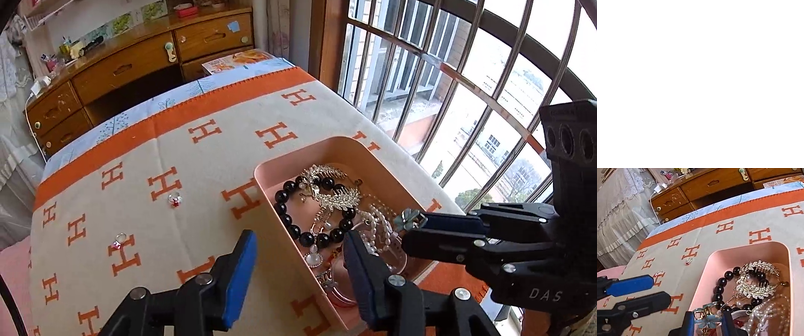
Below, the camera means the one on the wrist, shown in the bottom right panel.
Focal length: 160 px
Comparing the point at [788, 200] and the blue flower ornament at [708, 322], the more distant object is the point at [788, 200].
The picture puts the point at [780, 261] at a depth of 22.3 cm.
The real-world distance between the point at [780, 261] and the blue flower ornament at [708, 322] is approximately 16.2 cm.
